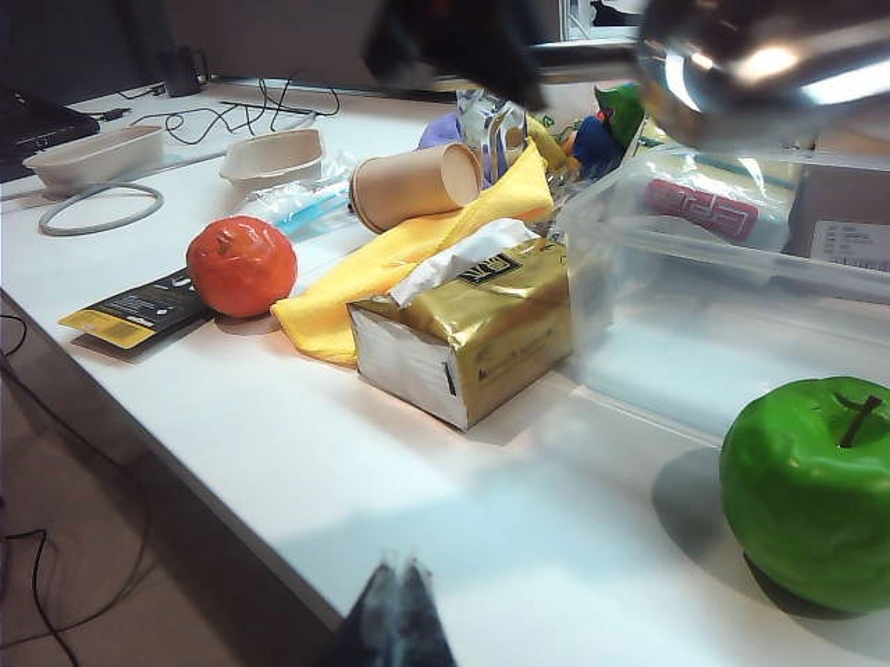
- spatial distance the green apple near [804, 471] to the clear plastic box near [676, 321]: 0.11 m.
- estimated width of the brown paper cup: 0.05 m.
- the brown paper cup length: 0.12 m.
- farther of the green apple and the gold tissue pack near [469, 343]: The gold tissue pack.
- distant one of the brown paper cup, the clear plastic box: The brown paper cup.
